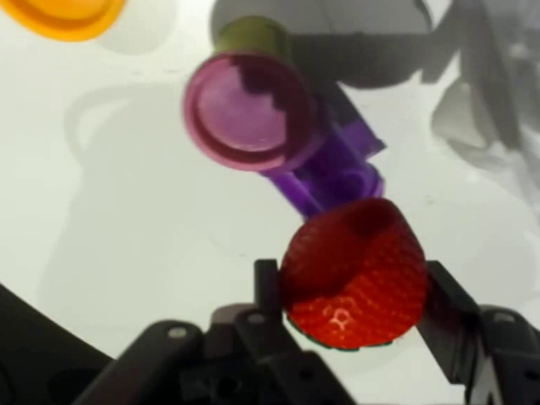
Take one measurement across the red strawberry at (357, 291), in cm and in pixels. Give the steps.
Actual size: about 4.0 cm
Opposite edges: (327, 212), (378, 344)
Size in pixels = sqrt((378 - 327)^2 + (344 - 212)^2) = 142 px
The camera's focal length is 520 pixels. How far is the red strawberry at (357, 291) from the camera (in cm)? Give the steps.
Depth = focal length * actual size / size in pixels = 520 * 4.0 / 142 = 14.6 cm
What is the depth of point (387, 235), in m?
0.14
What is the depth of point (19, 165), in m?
0.29
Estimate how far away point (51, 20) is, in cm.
18.1
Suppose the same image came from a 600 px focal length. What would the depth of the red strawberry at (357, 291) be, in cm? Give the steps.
Depth = focal length * actual size / size in pixels = 600 * 4.0 / 142 = 16.9 cm
